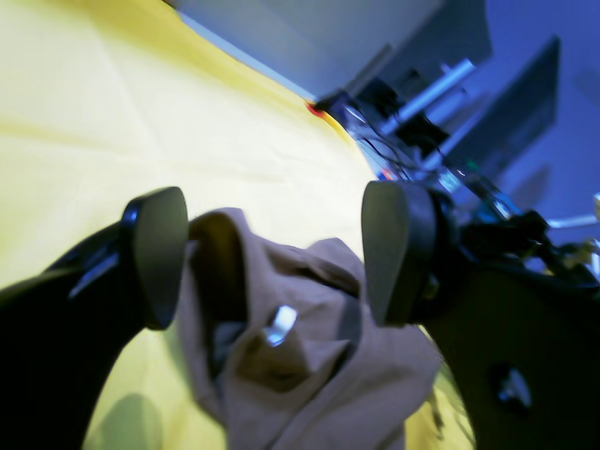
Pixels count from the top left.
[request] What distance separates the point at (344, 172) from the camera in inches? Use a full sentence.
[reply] The camera depth at the point at (344, 172) is 24.4 in.
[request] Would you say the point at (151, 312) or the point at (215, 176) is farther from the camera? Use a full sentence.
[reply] Of the two, the point at (151, 312) and the point at (215, 176), the farther is the point at (215, 176).
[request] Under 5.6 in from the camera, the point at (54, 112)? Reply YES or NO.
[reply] NO
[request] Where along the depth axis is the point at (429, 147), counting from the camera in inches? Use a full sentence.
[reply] In camera coordinates, the point at (429, 147) has a depth of 51.2 in.
